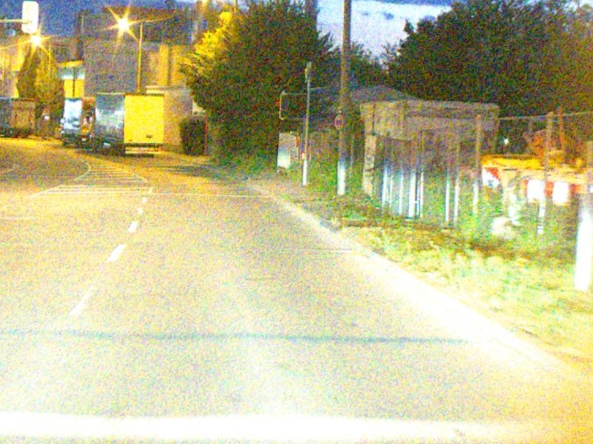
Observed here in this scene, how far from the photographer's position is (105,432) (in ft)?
24.4

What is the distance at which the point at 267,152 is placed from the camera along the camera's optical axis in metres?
64.9

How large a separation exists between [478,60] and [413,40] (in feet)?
51.7

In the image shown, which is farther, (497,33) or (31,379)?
(497,33)

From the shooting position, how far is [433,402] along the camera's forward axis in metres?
8.54

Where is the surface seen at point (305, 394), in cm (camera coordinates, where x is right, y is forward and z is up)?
(5, 864, -103)

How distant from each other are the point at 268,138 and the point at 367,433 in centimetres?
5743

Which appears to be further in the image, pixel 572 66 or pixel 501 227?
pixel 572 66

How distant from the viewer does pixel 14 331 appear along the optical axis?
11.2m

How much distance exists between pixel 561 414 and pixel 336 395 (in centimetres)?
137

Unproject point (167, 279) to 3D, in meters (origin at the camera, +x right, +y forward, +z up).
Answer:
(-1.52, 16.21, -0.64)

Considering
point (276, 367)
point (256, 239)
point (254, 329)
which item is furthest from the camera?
point (256, 239)

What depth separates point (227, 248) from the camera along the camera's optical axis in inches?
831

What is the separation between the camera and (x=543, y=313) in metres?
12.1

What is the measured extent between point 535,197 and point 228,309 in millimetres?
7039

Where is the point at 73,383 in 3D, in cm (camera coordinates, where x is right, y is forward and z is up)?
(-143, 885, -99)

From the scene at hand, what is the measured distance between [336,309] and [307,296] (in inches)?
51.8

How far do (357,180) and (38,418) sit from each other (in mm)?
32125

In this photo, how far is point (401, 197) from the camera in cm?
3104

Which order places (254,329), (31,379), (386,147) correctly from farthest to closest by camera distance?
(386,147) → (254,329) → (31,379)

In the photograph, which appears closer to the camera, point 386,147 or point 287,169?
point 386,147

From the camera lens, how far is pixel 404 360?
10.2 m

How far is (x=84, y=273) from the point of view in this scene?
16.4 metres
